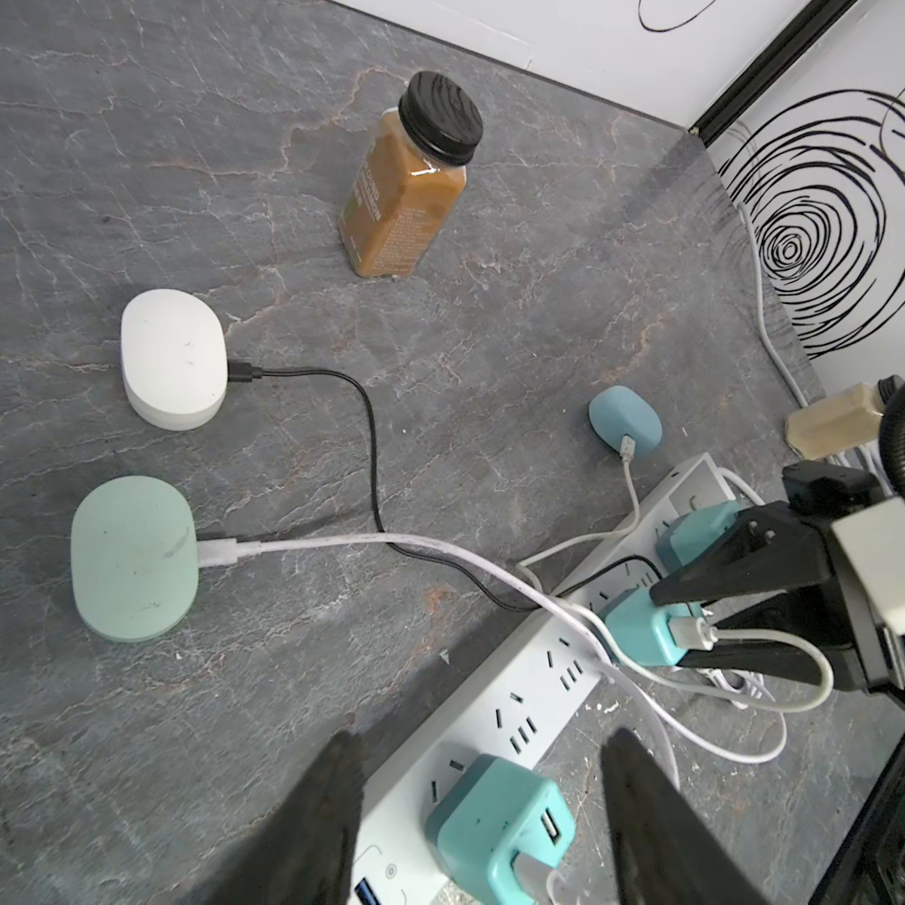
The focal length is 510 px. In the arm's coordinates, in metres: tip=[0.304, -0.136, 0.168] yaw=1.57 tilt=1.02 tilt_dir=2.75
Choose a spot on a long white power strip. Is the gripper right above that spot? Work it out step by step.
Long white power strip: at (513, 696)
Spot straight below the gripper: (284, 726)
Error right in the image ≈ 0.101 m
Error up in the image ≈ 0.011 m
Image right, in the arm's axes = (cos(yaw), sin(yaw)) = (cos(1.57), sin(1.57)) = (0.001, 1.000)
Image up, in the arm's axes = (-sin(yaw), cos(yaw)) = (-1.000, 0.001)
Move = error right × image right + error up × image up = 0.101 × (0.001, 1.000) + 0.011 × (-1.000, 0.001) = (-0.011, 0.101) m
Target = tip + move = (0.304, -0.136) + (-0.011, 0.101) = (0.293, -0.035) m
Distance to move = √((-0.011)² + 0.101²) = 0.102 m
Lined up (within 0.02 m)? 0.102 ≥ 0.02, so no
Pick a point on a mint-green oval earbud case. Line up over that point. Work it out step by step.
Mint-green oval earbud case: at (133, 556)
Spot straight below the gripper: (284, 726)
Error right in the image ≈ -0.070 m
Error up in the image ≈ 0.056 m
Image right, in the arm's axes = (cos(yaw), sin(yaw)) = (cos(1.57), sin(1.57)) = (0.001, 1.000)
Image up, in the arm's axes = (-sin(yaw), cos(yaw)) = (-1.000, 0.001)
Move = error right × image right + error up × image up = -0.070 × (0.001, 1.000) + 0.056 × (-1.000, 0.001) = (-0.056, -0.070) m
Target = tip + move = (0.304, -0.136) + (-0.056, -0.070) = (0.248, -0.206) m
Distance to move = √((-0.056)² + (-0.070)²) = 0.090 m
Lined up to begin with (within 0.02 m)? 0.090 ≥ 0.02, so no
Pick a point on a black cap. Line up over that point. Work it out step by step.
Black cap: at (442, 118)
Spot straight below the gripper: (284, 726)
Error right in the image ≈ 0.013 m
Error up in the image ≈ 0.253 m
Image right, in the arm's axes = (cos(yaw), sin(yaw)) = (cos(1.57), sin(1.57)) = (0.001, 1.000)
Image up, in the arm's axes = (-sin(yaw), cos(yaw)) = (-1.000, 0.001)
Move = error right × image right + error up × image up = 0.013 × (0.001, 1.000) + 0.253 × (-1.000, 0.001) = (-0.253, 0.013) m
Target = tip + move = (0.304, -0.136) + (-0.253, 0.013) = (0.051, -0.123) m
Distance to move = √((-0.253)² + 0.013²) = 0.253 m
Lined up to begin with (within 0.02 m)? 0.253 ≥ 0.02, so no
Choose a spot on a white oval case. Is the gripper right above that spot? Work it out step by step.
White oval case: at (173, 355)
Spot straight below the gripper: (284, 726)
Error right in the image ≈ -0.075 m
Error up in the image ≈ 0.138 m
Image right, in the arm's axes = (cos(yaw), sin(yaw)) = (cos(1.57), sin(1.57)) = (0.001, 1.000)
Image up, in the arm's axes = (-sin(yaw), cos(yaw)) = (-1.000, 0.001)
Move = error right × image right + error up × image up = -0.075 × (0.001, 1.000) + 0.138 × (-1.000, 0.001) = (-0.138, -0.075) m
Target = tip + move = (0.304, -0.136) + (-0.138, -0.075) = (0.166, -0.211) m
Distance to move = √((-0.138)² + (-0.075)²) = 0.157 m
Lined up (within 0.02 m)? 0.157 ≥ 0.02, so no
